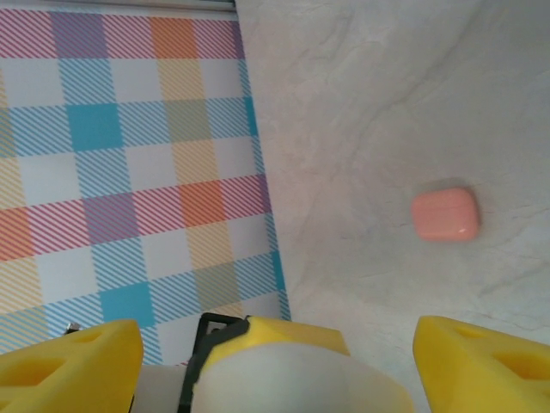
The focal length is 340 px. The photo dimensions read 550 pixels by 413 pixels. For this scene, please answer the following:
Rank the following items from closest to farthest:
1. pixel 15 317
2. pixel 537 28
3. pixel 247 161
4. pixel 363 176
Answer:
pixel 537 28, pixel 363 176, pixel 15 317, pixel 247 161

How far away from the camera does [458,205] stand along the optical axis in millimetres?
268

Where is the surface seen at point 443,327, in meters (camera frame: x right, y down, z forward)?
(0.041, 0.029, 0.080)

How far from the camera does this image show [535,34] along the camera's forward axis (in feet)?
0.71

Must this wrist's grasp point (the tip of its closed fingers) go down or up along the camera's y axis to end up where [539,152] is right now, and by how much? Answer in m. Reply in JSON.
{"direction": "up", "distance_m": 0.072}

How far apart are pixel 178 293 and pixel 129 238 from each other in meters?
0.14

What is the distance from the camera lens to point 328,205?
0.48 m

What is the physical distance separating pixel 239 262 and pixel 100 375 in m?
0.65

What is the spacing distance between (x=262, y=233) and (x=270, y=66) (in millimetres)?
343

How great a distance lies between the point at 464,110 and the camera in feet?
0.88

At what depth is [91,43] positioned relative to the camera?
63.7 cm

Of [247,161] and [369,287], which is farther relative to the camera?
[247,161]

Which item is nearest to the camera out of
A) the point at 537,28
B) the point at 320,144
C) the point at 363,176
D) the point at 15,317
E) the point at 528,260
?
the point at 537,28

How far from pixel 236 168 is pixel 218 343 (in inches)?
24.41

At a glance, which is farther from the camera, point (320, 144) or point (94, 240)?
point (94, 240)

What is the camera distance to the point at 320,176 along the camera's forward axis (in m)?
0.48

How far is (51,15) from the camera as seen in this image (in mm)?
615

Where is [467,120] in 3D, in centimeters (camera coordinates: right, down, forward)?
(15.7, -7.0, 26.9)

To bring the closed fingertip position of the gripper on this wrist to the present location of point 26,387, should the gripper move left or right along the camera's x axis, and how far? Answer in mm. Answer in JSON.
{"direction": "left", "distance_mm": 46}

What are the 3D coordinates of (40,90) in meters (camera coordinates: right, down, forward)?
(-0.414, -0.210, 0.601)

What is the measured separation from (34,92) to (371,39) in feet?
1.92

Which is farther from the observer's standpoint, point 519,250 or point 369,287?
point 369,287

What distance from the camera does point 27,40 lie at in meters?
0.60

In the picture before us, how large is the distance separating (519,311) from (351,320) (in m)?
0.24

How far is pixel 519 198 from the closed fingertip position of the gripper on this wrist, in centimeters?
23.6

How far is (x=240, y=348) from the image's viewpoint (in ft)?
0.38

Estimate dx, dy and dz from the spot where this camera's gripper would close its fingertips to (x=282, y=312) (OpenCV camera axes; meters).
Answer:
(0.024, 0.199, 0.659)
